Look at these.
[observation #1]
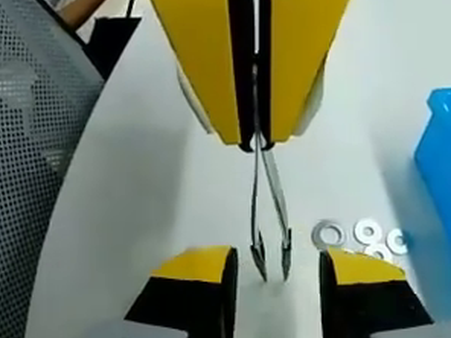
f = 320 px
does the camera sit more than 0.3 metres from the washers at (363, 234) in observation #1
nope
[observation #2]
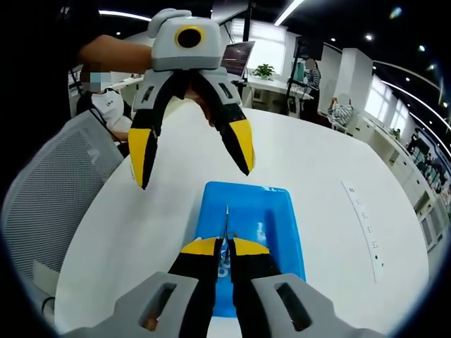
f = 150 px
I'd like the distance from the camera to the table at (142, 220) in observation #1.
Estimated at 0.18 metres.
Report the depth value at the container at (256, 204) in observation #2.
Close to 0.23 metres.
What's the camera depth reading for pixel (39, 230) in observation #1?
Maybe 0.20 metres.
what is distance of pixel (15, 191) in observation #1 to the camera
Roughly 0.19 metres.
